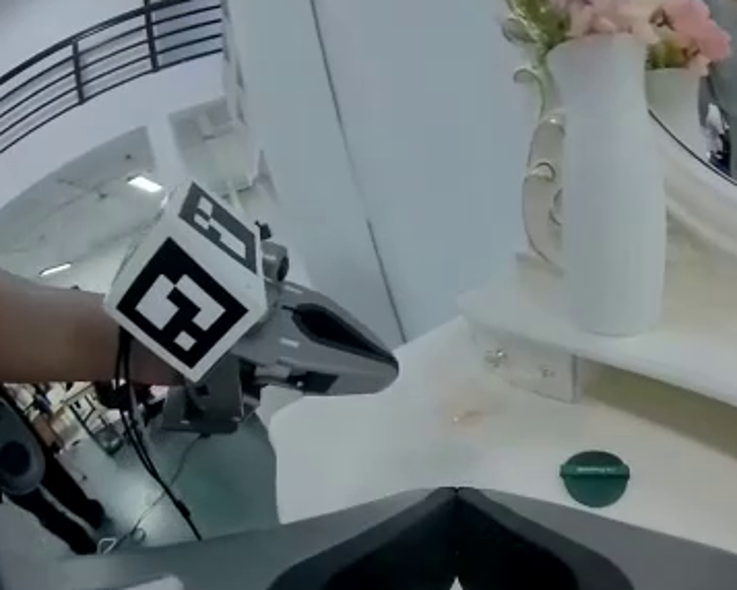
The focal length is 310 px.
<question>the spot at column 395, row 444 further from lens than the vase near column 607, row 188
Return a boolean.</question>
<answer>True</answer>
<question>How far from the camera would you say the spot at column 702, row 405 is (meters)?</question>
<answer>0.174 m.</answer>
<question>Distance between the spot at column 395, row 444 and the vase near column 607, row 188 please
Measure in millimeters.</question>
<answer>330 mm.</answer>
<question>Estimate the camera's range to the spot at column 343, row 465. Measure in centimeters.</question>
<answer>33.0 cm.</answer>
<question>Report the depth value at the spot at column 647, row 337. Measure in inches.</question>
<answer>7.5 in.</answer>
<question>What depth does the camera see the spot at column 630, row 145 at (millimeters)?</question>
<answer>171 mm.</answer>
